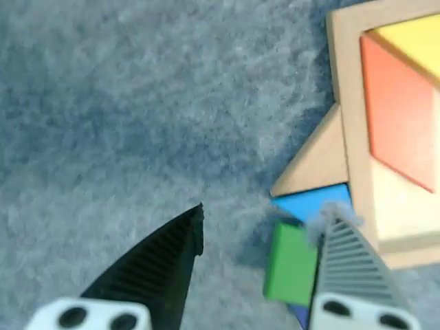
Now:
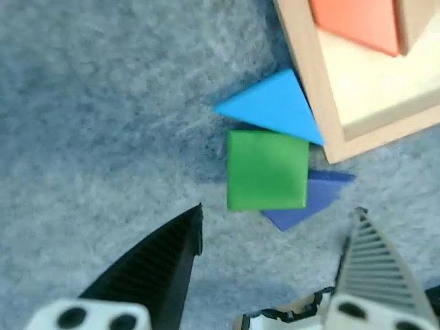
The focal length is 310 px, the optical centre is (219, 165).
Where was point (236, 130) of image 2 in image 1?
[286, 223]
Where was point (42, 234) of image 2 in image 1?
[75, 281]
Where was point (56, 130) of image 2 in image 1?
[132, 190]
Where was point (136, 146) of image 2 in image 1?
hidden
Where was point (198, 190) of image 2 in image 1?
[235, 270]
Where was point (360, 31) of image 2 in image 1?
[406, 167]
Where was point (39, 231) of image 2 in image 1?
[74, 277]
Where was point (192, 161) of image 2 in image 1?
[237, 241]
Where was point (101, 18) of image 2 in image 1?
[203, 114]
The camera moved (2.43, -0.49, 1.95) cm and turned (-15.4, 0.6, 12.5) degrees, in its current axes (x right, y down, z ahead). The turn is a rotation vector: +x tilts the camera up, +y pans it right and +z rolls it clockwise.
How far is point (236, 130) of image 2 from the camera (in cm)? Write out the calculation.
In image 1: (286, 223)
Lens distortion: small
Corrected for the turn = (286, 223) rotated by (15.4, -0.6, -12.5) degrees = (284, 124)
Parallax in x = 284 - 236 = 48 px
Pixels from centre = 284 - 219 = 65 px
Depth = (focal length × move right - pixels from centre × move ahead) / parallax = (310 × 2.43 - 65 × 1.95) / 48 = (753.3 - 126.75) / 48 = 626.55 / 48 = 13.1 cm
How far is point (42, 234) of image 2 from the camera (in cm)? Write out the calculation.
In image 1: (75, 281)
Lens distortion: small
Corrected for the turn = (75, 281) rotated by (15.4, -0.6, -12.5) degrees = (99, 220)
Parallax in x = 99 - 42 = 57 px
Pixels from centre = 99 - 219 = -120 px
Depth = (focal length × move right - pixels from centre × move ahead) / parallax = (310 × 2.43 - (-120) × 1.95) / 57 = (753.3 - (-234)) / 57 = 987.3 / 57 = 17.3 cm
